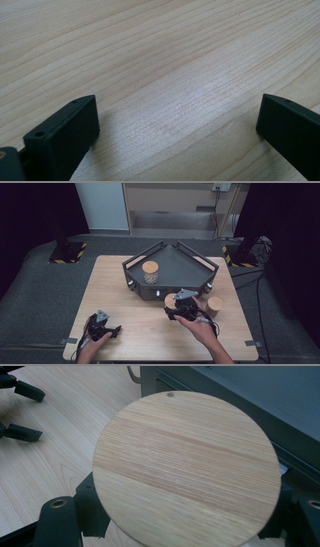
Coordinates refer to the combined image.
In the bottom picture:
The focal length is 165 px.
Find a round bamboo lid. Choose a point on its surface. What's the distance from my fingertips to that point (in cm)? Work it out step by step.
Where the fingertips would meet: pixel (172, 466), depth: about 11.2 cm
Round bamboo lid: pixel (186, 468), depth: about 6.7 cm
Forward = object depth - fingertip depth = 6.7 - 11.2 = -4.5 cm
Right of the fingertips: about 0.2 cm
Down from the fingertips: about -0.1 cm
Total distance = sqrt(forward^2 + right^2 + down^2) = sqrt((-4.5)^2 + 0.2^2 + (-0.1)^2) = 4.5 cm
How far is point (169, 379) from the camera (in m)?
0.162
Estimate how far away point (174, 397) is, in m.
0.083
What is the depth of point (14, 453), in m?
0.237
